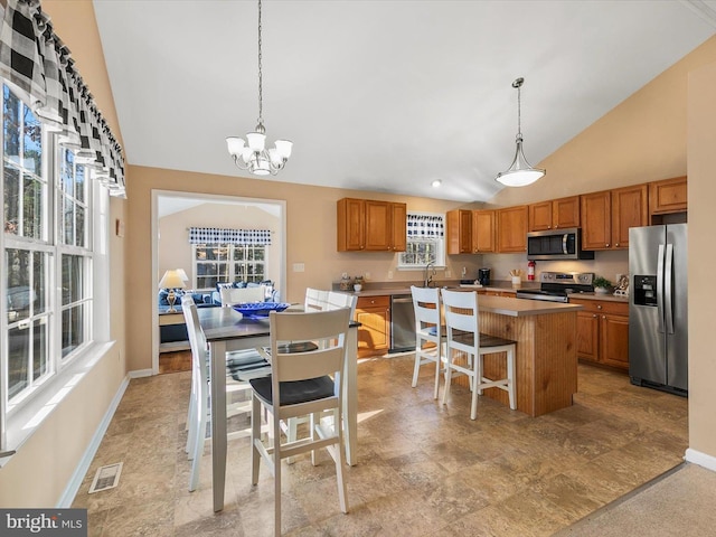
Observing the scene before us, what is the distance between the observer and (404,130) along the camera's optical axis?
4.22 m

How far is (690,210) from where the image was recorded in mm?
2166

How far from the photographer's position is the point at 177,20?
2584mm

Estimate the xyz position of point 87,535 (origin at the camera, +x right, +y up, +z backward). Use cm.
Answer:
(-125, -124, -160)

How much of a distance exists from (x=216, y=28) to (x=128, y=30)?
66 centimetres

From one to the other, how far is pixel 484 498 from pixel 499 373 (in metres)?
1.52

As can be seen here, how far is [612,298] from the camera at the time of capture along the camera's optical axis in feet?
12.9

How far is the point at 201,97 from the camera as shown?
10.9 feet

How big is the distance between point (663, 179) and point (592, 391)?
2.52 m

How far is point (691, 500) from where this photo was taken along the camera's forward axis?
181 cm

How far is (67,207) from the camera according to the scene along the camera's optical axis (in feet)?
7.33

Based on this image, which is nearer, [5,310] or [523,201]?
[5,310]

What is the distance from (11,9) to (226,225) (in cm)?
780

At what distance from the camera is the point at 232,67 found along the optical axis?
3.02m

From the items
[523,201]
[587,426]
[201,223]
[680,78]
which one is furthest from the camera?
[201,223]

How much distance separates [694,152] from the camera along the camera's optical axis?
214 cm

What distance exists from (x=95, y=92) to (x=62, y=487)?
8.29ft

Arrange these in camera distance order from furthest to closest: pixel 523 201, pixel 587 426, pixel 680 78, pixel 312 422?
pixel 523 201 → pixel 680 78 → pixel 587 426 → pixel 312 422

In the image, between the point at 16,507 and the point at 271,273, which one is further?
the point at 271,273

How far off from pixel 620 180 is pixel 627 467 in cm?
362

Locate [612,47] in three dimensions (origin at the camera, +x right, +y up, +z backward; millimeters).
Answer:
(2618, 2272, -3564)

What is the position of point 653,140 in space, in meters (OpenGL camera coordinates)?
(3.47, 1.50, -4.06)

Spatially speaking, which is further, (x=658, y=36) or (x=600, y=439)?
(x=658, y=36)
